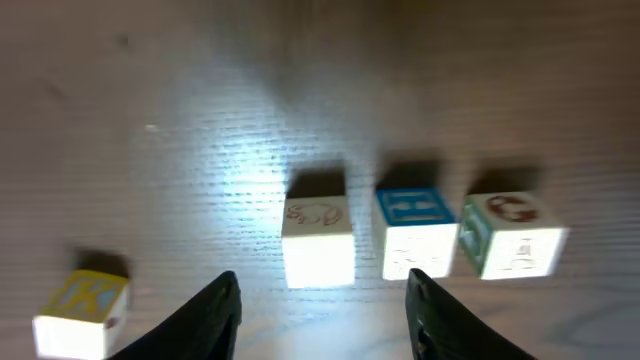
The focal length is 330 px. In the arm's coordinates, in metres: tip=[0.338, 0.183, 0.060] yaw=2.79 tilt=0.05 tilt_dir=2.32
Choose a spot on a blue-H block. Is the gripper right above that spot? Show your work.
Blue-H block: pixel (414, 206)
Going straight down, the gripper lands at: (311, 186)
Error right in the picture ≈ 0.047 m
Error up in the picture ≈ -0.003 m
Picture right, in the arm's axes = (cos(yaw), sin(yaw)) = (cos(2.79), sin(2.79)) = (-0.939, 0.344)
Picture up, in the arm's axes = (-sin(yaw), cos(yaw)) = (-0.344, -0.939)
Move = error right * picture right + error up * picture up = 0.047 * (-0.939, 0.344) + (-0.003) * (-0.344, -0.939) = (-0.043, 0.019) m
Target = tip + move = (0.338, 0.183) + (-0.043, 0.019) = (0.295, 0.202) m
Distance to move = sqrt((-0.043)^2 + 0.019^2) = 0.047 m
Lined up (within 0.02 m)? 0.047 >= 0.02, so no
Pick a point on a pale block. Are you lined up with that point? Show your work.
Pale block: pixel (318, 248)
Going straight down, the gripper lands at: (311, 186)
Error right in the picture ≈ 0.002 m
Error up in the picture ≈ -0.015 m
Picture right, in the arm's axes = (cos(yaw), sin(yaw)) = (cos(2.79), sin(2.79)) = (-0.939, 0.344)
Picture up, in the arm's axes = (-sin(yaw), cos(yaw)) = (-0.344, -0.939)
Move = error right * picture right + error up * picture up = 0.002 * (-0.939, 0.344) + (-0.015) * (-0.344, -0.939) = (0.003, 0.015) m
Target = tip + move = (0.338, 0.183) + (0.003, 0.015) = (0.341, 0.198) m
Distance to move = sqrt(0.003^2 + 0.015^2) = 0.015 m
Lined up (within 0.02 m)? 0.015 < 0.02, so yes
